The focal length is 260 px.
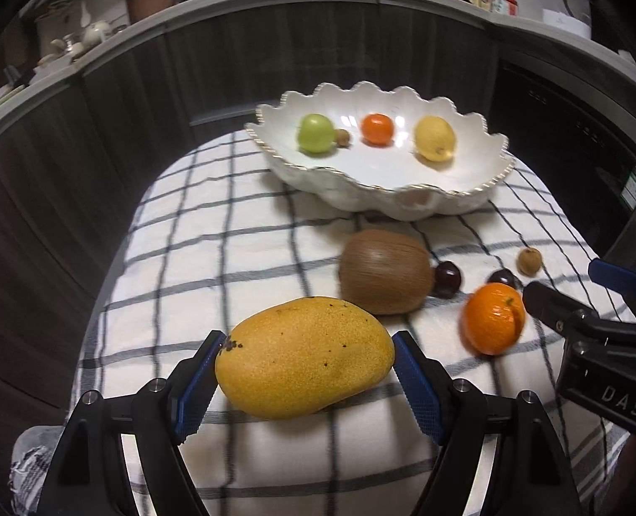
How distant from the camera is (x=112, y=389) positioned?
0.13 meters

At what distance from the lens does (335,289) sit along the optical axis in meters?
0.18

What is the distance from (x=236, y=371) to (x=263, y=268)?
12.0 cm

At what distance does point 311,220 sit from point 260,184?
0.287 ft

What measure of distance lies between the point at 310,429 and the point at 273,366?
7.1 centimetres

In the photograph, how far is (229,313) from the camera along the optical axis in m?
0.17

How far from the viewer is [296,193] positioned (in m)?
0.26

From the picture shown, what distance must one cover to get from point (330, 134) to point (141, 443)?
0.31 m

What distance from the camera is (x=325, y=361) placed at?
0.09 meters

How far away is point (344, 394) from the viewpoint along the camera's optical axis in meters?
0.09

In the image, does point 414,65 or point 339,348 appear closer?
point 339,348

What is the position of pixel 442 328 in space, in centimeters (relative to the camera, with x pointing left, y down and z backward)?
(-8.6, 4.8, -15.7)

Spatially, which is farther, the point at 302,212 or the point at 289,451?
the point at 302,212

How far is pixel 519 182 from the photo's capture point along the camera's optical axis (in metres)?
0.28

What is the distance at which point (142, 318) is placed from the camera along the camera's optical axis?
167 millimetres

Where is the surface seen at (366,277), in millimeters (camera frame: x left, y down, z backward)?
(-26, 11, -138)

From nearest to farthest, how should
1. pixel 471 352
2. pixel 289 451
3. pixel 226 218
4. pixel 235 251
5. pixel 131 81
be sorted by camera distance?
1. pixel 289 451
2. pixel 471 352
3. pixel 235 251
4. pixel 226 218
5. pixel 131 81

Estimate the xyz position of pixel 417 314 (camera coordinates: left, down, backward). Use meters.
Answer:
(-0.069, 0.038, -0.166)

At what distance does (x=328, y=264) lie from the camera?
19.8 centimetres

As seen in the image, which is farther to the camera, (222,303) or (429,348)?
(222,303)

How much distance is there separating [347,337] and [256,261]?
0.412 feet

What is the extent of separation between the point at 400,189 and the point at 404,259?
47 millimetres

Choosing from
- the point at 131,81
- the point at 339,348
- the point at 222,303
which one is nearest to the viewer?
the point at 339,348
